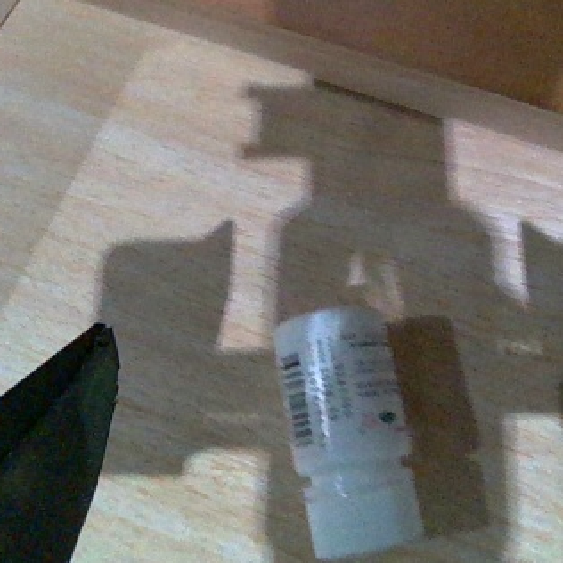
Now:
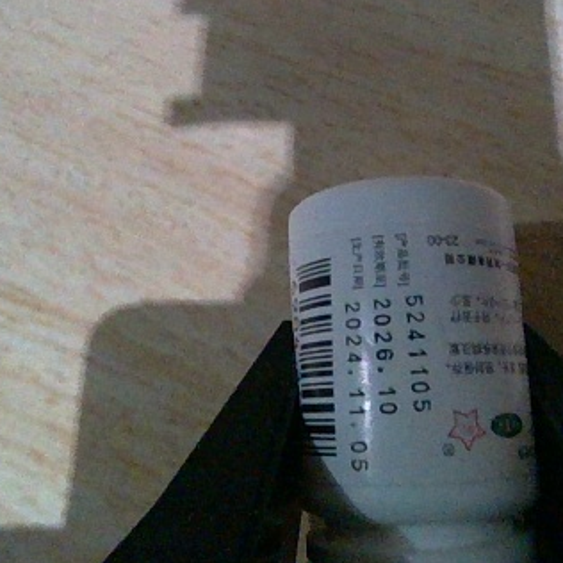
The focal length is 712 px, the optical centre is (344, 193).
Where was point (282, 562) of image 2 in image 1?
on the gripper
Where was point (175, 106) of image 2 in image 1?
[208, 288]
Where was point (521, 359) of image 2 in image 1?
on the gripper
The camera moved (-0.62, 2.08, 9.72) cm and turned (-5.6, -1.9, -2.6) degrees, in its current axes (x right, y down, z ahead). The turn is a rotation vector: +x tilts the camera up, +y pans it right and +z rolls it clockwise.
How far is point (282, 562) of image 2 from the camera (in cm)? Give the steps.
Match in image 1: it moves with the camera, so can't triangulate
Depth by eye ≈ 8.2 cm
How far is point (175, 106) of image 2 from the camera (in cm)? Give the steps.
Match in image 1: (208, 288)
Lens distortion: small
Corrected for the turn = (208, 288) rotated by (5.6, 1.9, 2.6) degrees = (231, 212)
Parallax in y = 212 - 106 = 106 px
Pixels from centre = 212 - 193 = 19 px
Depth = (focal length · move down - pixels from centre · move ahead) / parallax = (712 · 2.08 - 19 · 9.72) / 106 = (1480.96 - 184.68) / 106 = 1296.28 / 106 = 12.2 cm
